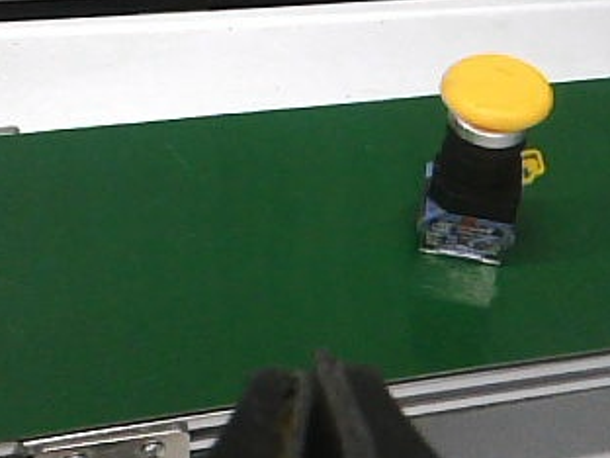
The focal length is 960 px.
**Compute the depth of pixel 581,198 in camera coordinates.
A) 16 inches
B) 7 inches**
A

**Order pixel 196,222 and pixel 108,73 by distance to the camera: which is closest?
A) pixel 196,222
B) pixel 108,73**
A

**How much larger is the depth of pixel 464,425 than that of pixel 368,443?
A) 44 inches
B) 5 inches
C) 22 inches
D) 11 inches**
D

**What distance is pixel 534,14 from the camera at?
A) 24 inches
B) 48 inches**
A

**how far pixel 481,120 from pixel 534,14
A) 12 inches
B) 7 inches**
A

